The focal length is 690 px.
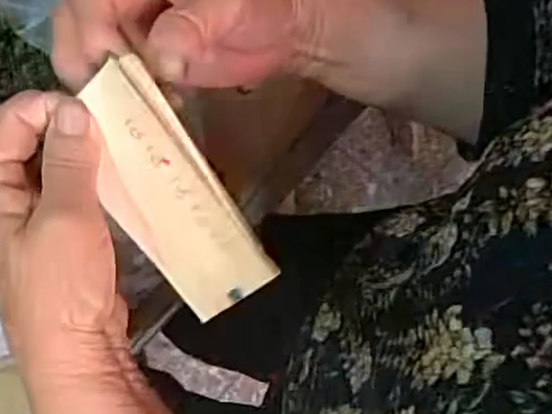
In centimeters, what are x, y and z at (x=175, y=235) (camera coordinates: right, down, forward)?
(-4.4, 1.2, 28.9)

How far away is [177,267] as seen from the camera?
296 mm

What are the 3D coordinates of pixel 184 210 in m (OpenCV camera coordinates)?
(-0.039, 0.001, 0.282)

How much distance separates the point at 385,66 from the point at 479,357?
183 mm

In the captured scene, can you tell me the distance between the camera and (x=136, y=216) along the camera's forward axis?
11.64 inches

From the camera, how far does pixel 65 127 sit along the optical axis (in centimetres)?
27.8

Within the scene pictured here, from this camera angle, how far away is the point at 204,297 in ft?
0.967

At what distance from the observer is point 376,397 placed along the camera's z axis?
0.890 ft

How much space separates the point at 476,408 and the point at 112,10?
0.208 meters

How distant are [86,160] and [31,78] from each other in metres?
0.193

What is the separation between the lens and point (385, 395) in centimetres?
26.5

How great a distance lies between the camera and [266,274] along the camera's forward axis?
0.275 meters

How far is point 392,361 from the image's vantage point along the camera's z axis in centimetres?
27.5

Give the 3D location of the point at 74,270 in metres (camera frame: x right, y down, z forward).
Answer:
(-0.079, 0.024, 0.261)

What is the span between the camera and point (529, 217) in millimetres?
239

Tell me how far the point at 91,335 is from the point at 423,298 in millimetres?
129
